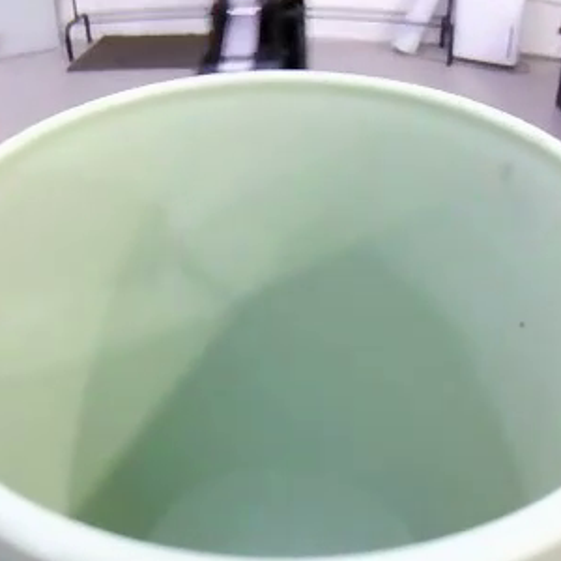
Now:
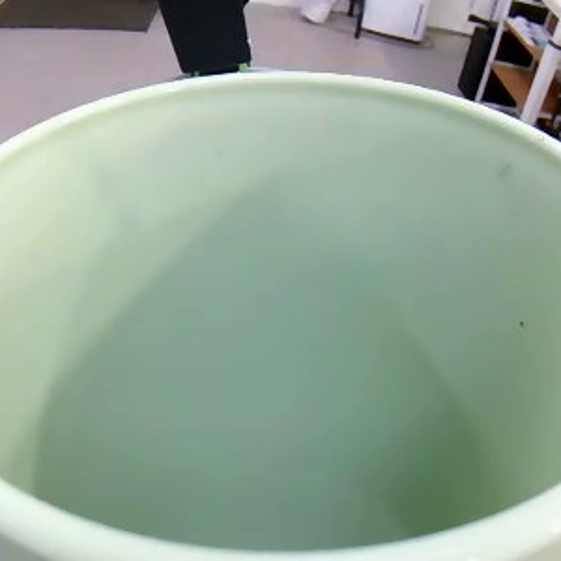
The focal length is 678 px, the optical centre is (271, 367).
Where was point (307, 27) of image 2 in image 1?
[399, 58]
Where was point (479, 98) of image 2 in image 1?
out of view
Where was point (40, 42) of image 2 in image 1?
[125, 81]
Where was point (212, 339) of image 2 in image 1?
out of view
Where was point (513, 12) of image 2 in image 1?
out of view
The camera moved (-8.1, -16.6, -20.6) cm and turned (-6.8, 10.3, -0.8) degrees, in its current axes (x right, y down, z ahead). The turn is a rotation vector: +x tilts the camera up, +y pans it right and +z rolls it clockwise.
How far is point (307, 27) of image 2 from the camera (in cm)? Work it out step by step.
Same point in image 1: (399, 58)
Lens distortion: too large to triangulate
Depth ≈ 328.1 cm
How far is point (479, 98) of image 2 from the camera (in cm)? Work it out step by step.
Same point in image 1: out of view, so can't triangulate
Depth ≈ 288.6 cm
